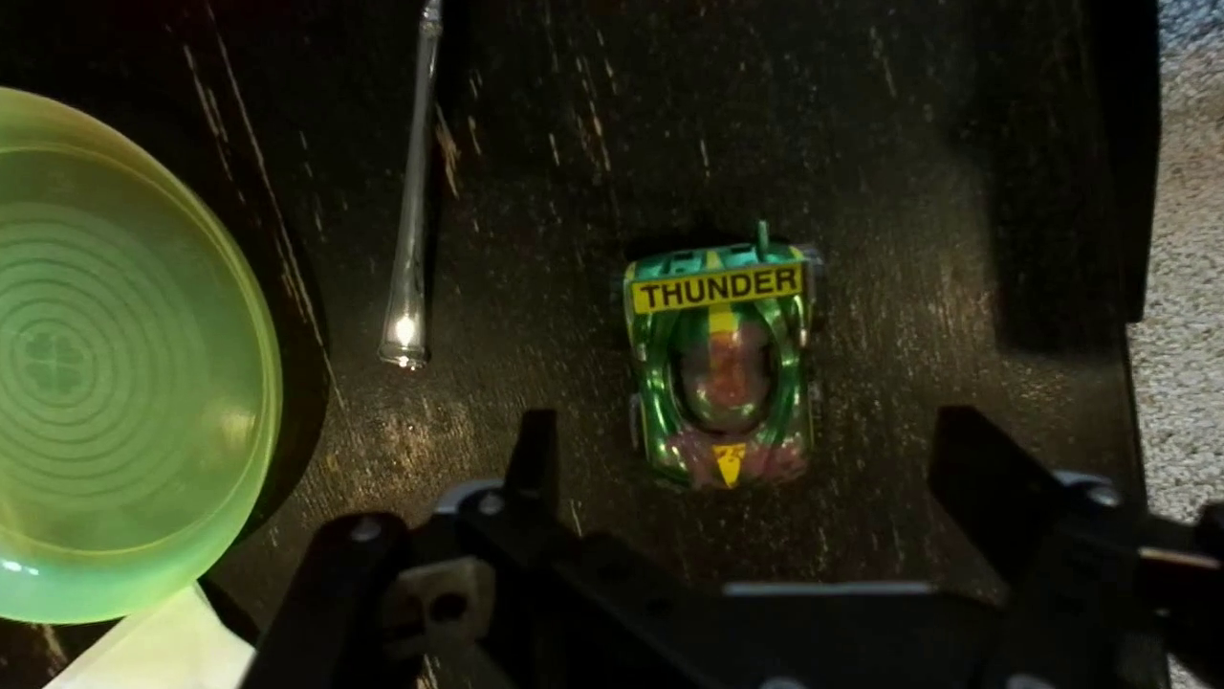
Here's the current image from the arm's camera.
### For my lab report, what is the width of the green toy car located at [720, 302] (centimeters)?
4.9

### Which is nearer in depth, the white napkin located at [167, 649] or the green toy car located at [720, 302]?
green toy car

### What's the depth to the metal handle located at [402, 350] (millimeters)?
248

